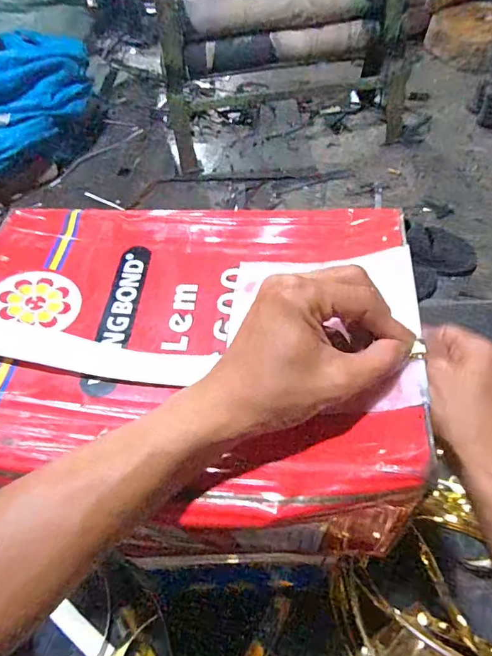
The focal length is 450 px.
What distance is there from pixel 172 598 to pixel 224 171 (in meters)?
1.011

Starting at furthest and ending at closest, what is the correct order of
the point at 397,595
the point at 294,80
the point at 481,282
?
the point at 294,80 → the point at 481,282 → the point at 397,595

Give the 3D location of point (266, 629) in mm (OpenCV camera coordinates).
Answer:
(27, 391, 580)

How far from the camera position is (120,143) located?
50.78 inches

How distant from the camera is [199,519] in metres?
0.274

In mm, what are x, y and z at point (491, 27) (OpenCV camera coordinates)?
(778, -952, 1427)

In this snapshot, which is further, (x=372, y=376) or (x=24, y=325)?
(x=24, y=325)

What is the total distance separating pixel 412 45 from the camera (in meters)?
1.501

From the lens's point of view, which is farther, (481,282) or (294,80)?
(294,80)

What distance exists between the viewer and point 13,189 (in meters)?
1.075

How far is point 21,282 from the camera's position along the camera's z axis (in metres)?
0.364

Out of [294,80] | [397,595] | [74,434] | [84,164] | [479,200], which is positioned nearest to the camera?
[74,434]

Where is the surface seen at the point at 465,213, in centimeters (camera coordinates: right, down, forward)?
(51.6, -27.0, 105.6)

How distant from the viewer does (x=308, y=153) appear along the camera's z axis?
1.287 metres

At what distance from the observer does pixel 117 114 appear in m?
1.395

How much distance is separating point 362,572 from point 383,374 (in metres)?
0.484

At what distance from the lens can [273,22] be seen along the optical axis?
1.061 meters

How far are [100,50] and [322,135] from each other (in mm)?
867

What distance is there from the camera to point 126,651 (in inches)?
22.56

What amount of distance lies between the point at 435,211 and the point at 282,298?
958mm

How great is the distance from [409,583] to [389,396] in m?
0.471

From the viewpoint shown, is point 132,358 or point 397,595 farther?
point 397,595
